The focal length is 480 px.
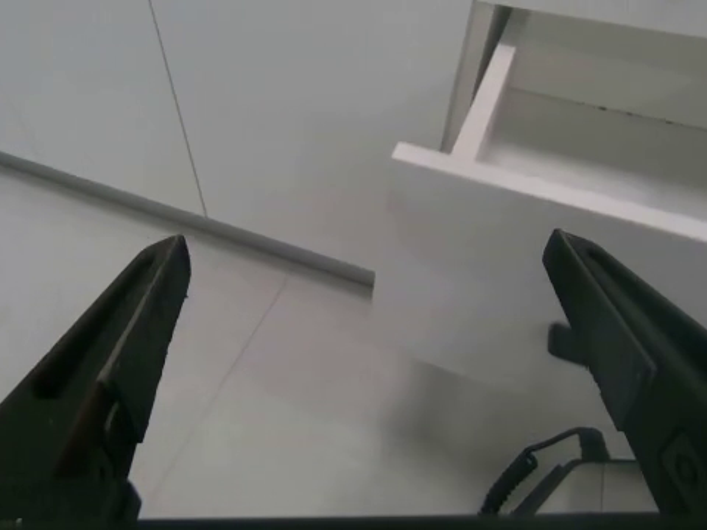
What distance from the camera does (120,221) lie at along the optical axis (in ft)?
3.13

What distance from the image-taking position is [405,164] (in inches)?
11.71

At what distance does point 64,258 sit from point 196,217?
10.29 inches

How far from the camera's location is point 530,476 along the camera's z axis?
0.68m

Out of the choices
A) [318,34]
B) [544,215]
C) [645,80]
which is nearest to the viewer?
[544,215]

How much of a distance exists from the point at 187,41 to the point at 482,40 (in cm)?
35.6

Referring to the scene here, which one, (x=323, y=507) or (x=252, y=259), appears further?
(x=252, y=259)

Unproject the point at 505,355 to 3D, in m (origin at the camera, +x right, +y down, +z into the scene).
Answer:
(0.118, 0.070, 0.388)

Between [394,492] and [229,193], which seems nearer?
[394,492]

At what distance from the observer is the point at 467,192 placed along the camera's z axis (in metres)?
0.29

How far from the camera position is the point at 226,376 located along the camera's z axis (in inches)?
30.50

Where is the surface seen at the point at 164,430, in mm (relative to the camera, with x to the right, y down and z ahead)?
(-286, 247, 718)

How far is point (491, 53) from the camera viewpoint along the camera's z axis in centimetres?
51.8

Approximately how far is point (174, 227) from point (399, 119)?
56.8cm

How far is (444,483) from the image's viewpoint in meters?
0.68

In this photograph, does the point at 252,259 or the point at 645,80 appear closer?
the point at 645,80

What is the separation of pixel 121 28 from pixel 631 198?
25.64 inches

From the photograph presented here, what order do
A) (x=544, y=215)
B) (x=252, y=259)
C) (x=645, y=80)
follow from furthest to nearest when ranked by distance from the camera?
(x=252, y=259) > (x=645, y=80) > (x=544, y=215)

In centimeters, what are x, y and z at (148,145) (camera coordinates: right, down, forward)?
(-32.8, -19.2, 76.1)

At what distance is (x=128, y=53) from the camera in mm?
645

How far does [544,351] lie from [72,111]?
30.85 inches

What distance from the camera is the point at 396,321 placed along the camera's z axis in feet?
1.34

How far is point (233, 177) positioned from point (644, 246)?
0.60 metres
